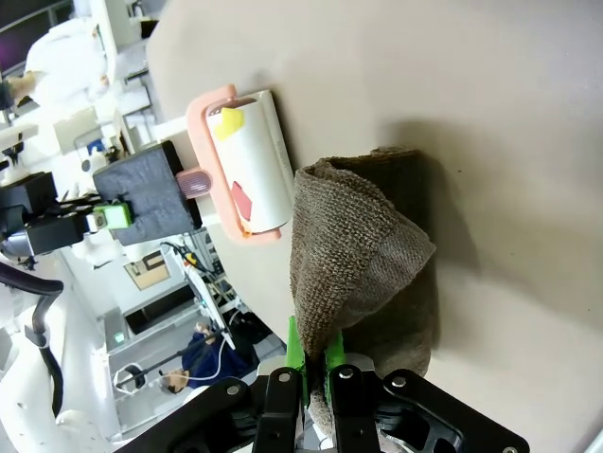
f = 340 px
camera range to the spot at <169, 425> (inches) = 3
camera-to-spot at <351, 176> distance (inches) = 5
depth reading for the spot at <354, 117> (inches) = 8
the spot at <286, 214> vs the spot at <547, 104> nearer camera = spot at <547, 104>
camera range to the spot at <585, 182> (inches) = 4
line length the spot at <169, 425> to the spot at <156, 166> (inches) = 10
